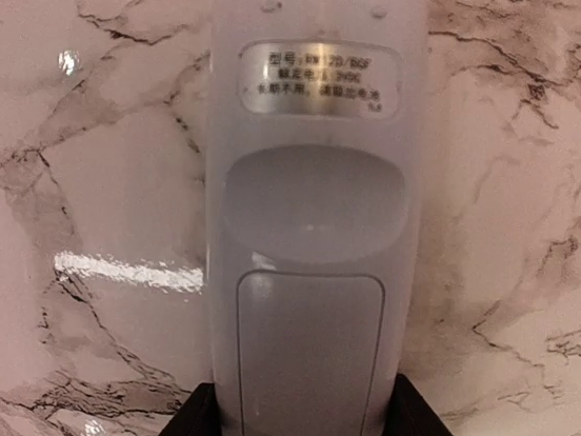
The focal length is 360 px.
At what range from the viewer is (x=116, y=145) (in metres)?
0.081

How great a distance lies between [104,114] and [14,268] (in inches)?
2.29

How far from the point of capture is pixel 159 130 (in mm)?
80

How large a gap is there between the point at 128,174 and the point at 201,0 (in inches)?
1.78

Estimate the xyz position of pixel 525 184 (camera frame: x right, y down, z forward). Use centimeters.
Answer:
(6.2, -0.9, 8.1)

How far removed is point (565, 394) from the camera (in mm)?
98

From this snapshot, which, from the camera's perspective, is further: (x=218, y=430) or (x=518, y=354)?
(x=518, y=354)

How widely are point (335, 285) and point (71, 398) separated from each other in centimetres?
10.6

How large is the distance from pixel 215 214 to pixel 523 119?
78 mm

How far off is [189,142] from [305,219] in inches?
1.47

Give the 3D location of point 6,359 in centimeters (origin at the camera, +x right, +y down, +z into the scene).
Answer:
(-10.4, 5.2, 9.8)

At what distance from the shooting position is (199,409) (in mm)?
73

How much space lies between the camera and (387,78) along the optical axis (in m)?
0.056

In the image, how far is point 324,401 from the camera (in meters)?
0.068

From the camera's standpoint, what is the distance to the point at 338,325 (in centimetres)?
6.5

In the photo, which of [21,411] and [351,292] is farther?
[21,411]

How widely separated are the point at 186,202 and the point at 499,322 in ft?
0.301

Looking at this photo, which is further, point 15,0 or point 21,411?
point 21,411

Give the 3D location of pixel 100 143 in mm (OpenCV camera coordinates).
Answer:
(-47, -18, 81)

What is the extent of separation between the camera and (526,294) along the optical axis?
8.8cm

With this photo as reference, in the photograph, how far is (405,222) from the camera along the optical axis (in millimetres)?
63
